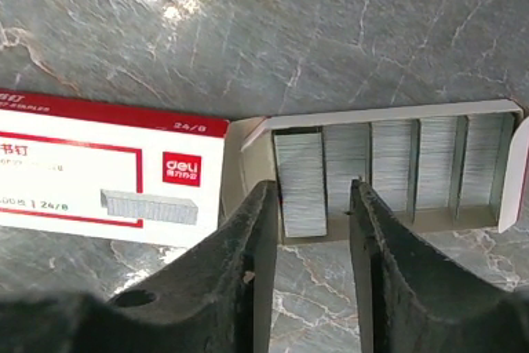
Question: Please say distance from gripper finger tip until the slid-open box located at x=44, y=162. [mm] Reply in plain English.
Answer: The distance separating the slid-open box located at x=44, y=162 from the fingertips is 71 mm.

